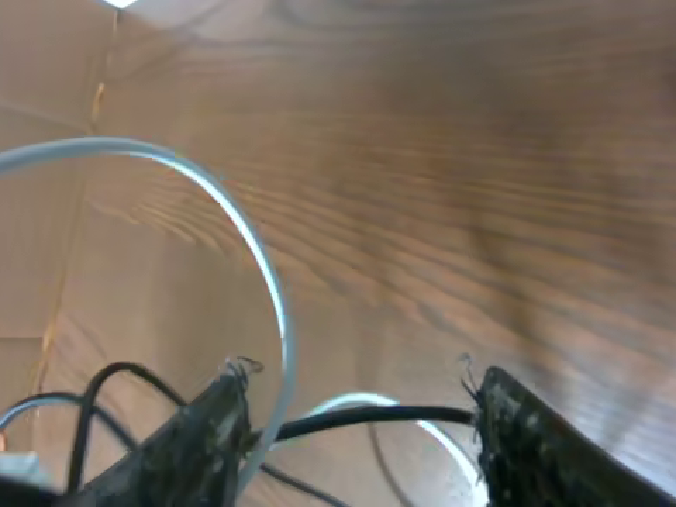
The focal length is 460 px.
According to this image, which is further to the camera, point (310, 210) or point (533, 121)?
point (310, 210)

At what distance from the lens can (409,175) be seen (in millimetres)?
304

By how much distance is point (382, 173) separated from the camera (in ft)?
1.052

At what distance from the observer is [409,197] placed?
0.988 feet

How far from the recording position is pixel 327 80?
1.238ft

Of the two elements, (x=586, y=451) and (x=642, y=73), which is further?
(x=642, y=73)

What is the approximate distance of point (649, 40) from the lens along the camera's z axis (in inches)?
8.32

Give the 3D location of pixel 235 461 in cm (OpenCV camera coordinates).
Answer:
(-2.0, 4.1, 9.0)

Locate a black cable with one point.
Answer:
(383, 414)

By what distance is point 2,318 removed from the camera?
2.562 ft

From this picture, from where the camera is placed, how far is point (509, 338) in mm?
241

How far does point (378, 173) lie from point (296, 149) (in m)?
0.101

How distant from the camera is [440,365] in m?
0.269

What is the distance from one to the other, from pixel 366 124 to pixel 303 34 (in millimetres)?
134

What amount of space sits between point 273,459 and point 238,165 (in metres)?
0.272

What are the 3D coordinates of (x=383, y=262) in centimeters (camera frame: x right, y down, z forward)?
(3.1, 0.6, 30.9)

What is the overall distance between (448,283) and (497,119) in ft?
0.330

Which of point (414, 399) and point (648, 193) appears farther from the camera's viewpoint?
point (414, 399)
